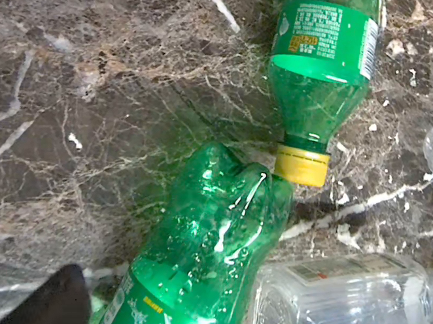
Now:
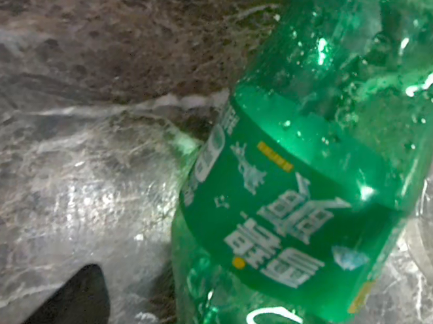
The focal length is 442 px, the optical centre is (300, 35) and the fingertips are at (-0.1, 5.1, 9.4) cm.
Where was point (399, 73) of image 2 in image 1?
[222, 249]
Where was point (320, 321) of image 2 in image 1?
out of view
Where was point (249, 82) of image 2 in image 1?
[141, 260]
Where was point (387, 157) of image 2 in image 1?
[216, 299]
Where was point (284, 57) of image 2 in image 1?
[164, 240]
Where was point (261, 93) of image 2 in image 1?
[148, 266]
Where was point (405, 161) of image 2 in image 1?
[227, 300]
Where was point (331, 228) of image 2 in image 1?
out of view
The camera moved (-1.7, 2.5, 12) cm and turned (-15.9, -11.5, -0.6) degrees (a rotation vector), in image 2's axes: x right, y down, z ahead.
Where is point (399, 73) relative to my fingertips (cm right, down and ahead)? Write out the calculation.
Same point in image 1: (222, 249)
Lens distortion: small
Corrected for the turn = (222, 249) rotated by (15.9, 11.5, 0.6) degrees = (313, 110)
Shift in x = 313 - 399 = -86 px
Pixels from centre = 313 - 300 = 13 px
Depth = (focal length × move right - pixels from centre × move ahead) / shift = (442 × (-1.7) - 13 × 12) / (-86) = (-751.4 - 156) / (-86) = -907.4 / (-86) = 10.6 cm
Right of the camera = (x - centre x) × depth / focal length = (399 - 300) × 10.6 / 442 = 2.4 cm
Down from the camera = (y - centre y) × depth / focal length = (73 - 35) × 10.6 / 442 = 0.9 cm
From the fingertips = (right, down, depth) - fingertips = (2.4, 0.9, 10.6) - (-0.1, 5.1, 9.4) = (2.5, -4.2, 1.2) cm
If I closed now, would that point be between the fingertips? no
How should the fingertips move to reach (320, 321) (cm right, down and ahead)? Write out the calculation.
Same point in image 1: out of view, so can't triangulate
Depth by eye ≈ 11.0 cm
Right of the camera ≈ 0.5 cm
Down from the camera ≈ 6.7 cm
From the fingertips = (right, down, depth) - fingertips = (0.5, 6.7, 11.0) - (-0.1, 5.1, 9.4) = (0.6, 1.6, 1.6) cm
If I closed now, would that point be between the fingertips? no
